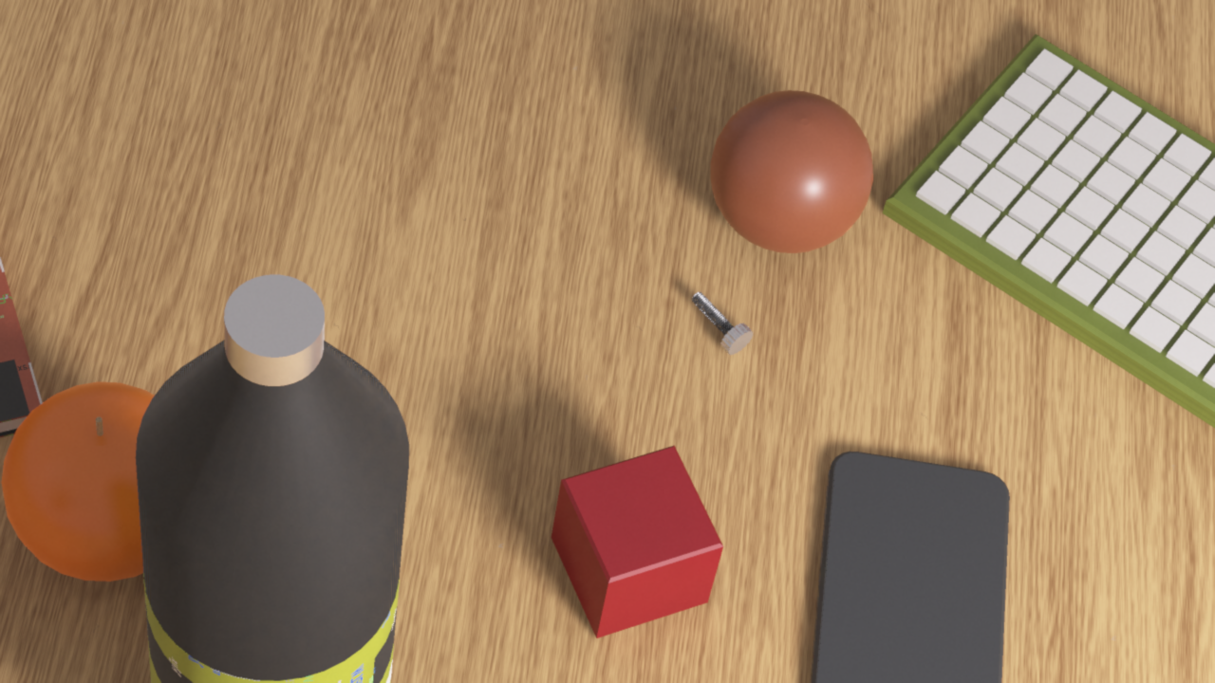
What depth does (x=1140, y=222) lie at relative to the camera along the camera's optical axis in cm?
126.7

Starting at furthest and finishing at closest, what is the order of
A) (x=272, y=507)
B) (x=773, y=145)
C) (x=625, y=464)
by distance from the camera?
(x=773, y=145)
(x=625, y=464)
(x=272, y=507)

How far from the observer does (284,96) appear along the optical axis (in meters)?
1.277

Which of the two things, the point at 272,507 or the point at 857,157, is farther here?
the point at 857,157

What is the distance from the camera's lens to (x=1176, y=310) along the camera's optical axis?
124.2 centimetres

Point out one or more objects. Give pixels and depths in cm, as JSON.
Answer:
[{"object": "ball", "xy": [792, 172], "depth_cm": 120.2}, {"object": "bolt", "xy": [730, 333], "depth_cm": 121.4}]

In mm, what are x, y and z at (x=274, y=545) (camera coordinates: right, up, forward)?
(-104, -64, 876)

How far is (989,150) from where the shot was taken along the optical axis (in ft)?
4.202

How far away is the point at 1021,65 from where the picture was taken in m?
1.315

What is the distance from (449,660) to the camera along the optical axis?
1128mm

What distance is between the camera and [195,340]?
1.200 m

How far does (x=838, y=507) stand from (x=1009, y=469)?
0.083 meters

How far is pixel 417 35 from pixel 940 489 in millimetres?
330

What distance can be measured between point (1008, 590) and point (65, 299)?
0.421 m

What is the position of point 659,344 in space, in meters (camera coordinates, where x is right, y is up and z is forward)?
(0.023, -0.001, 1.223)

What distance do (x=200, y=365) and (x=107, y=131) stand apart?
0.405 metres

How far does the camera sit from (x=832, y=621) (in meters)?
1.147

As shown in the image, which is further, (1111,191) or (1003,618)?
(1111,191)
